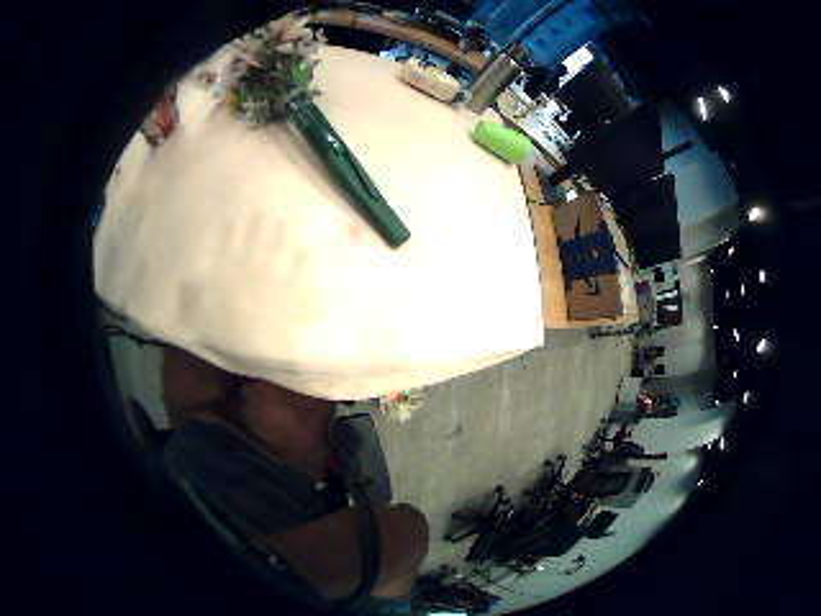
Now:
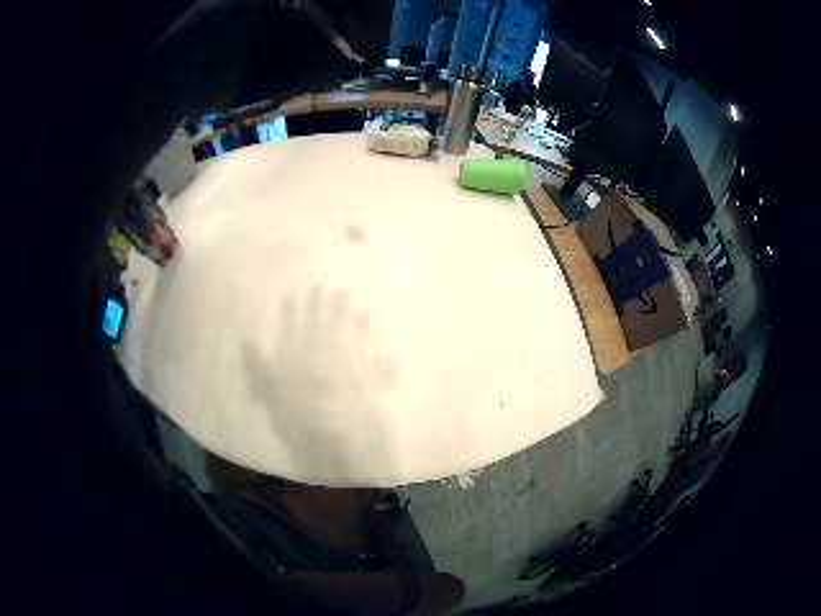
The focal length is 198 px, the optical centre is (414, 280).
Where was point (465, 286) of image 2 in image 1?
[463, 217]
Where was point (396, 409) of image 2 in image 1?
[399, 298]
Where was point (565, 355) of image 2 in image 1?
[523, 296]
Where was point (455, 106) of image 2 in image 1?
[490, 73]
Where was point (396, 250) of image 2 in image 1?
[414, 170]
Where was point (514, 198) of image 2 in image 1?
[511, 167]
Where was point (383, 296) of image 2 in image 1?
[400, 203]
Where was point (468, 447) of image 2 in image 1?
[449, 343]
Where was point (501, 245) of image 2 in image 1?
[494, 197]
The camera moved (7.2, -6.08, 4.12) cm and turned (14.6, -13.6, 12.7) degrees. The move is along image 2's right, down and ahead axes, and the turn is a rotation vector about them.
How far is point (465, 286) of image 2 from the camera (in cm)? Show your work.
In image 1: (463, 217)
Lens distortion: small
With the camera's turn undone = (463, 217) rotated by (-14.6, 13.6, -12.7) degrees = (502, 252)
Parallax in x = 502 - 465 = 37 px
Pixels from centre = 502 - 414 = 88 px
Depth = (focal length * move right - pixels from centre * move ahead) / parallax = (198 * 7.2 - 88 * 4.12) / 37 = (1425.6 - 362.56) / 37 = 1063.04 / 37 = 28.7 cm
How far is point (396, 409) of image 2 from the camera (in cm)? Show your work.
In image 1: (399, 298)
Lens distortion: too large to triangulate
Depth by eye ~ 19.5 cm
